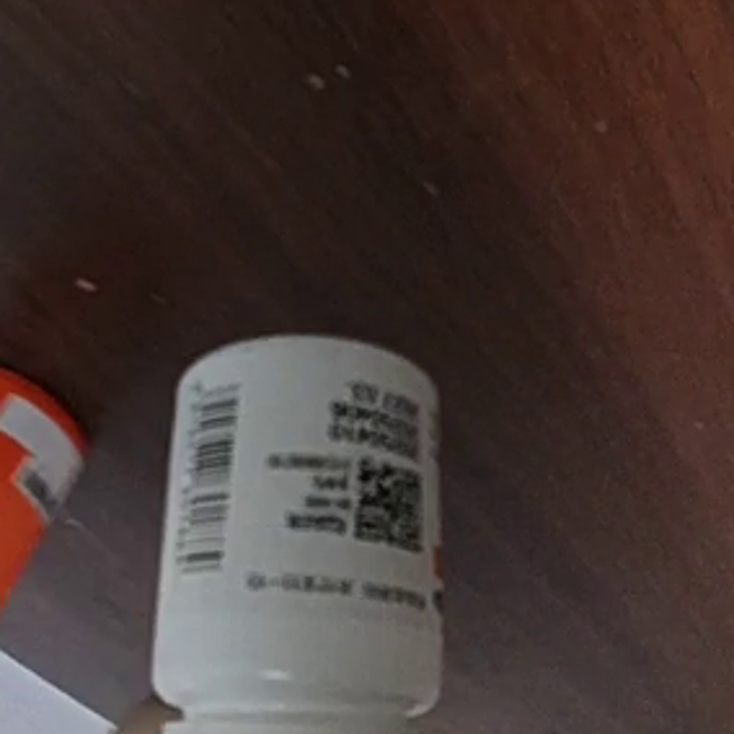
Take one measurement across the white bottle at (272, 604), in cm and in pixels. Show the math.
Physical size ≈ 3.0 cm
Opposite edges: (158, 604), (438, 604)
Apparent size = 438 − 158 = 280 px
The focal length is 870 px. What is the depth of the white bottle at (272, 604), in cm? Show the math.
Distance = focal length × physical size ÷ apparent size = 870 × 3.0 ÷ 280 = 9.3 cm
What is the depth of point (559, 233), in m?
0.155
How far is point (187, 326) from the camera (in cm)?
21.6
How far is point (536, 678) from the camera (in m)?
0.302
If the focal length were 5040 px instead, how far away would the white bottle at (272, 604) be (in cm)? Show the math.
Distance = focal length × physical size ÷ apparent size = 5040 × 3.0 ÷ 280 = 54.0 cm
